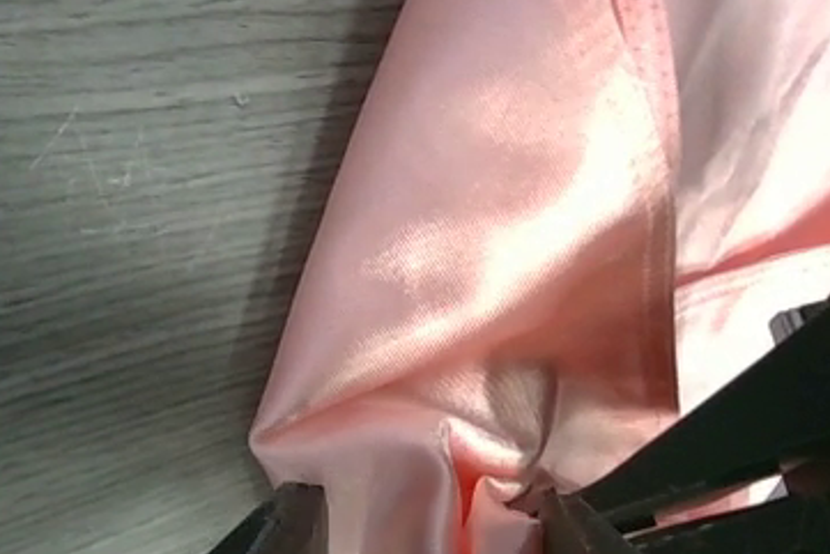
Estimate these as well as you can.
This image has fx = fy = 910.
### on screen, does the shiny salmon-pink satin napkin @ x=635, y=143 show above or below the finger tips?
The shiny salmon-pink satin napkin @ x=635, y=143 appears above the finger tips in the image.

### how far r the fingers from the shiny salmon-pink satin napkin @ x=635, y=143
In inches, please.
I estimate 3.2 in.

